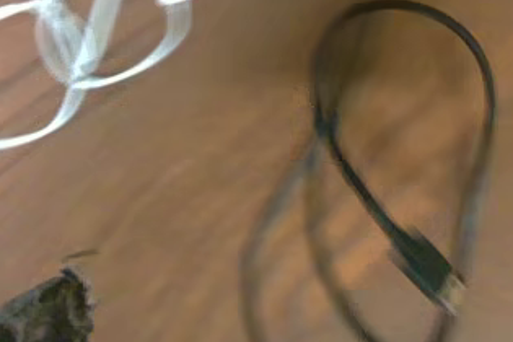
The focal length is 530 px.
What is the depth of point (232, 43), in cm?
34.2
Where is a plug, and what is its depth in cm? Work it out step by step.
Location: (419, 259)
Edges: (394, 235), (460, 300)
Apparent size = sqrt((460 - 394)^2 + (300 - 235)^2) = 93 px
Real size ≈ 4.8 cm
Distance = focal length * real size / apparent size = 530 * 4.8 / 93 = 27.4 cm
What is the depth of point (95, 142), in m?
0.34
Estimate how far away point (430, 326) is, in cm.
27.7
